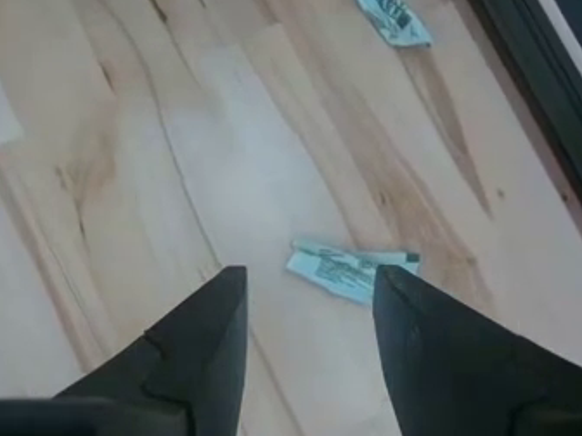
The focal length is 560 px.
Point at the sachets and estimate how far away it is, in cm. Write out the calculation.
Position in the image: (350, 272)
Endpoints: (348, 299), (355, 251)
Size in the image = sqrt((355 - 348)^2 + (299 - 251)^2) = 49 px
True size: about 2.2 cm
Distance = focal length * true size / size in the image = 560 * 2.2 / 49 = 25.1 cm
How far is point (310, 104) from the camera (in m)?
0.269
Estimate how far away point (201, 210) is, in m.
0.255
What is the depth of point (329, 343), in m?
0.253
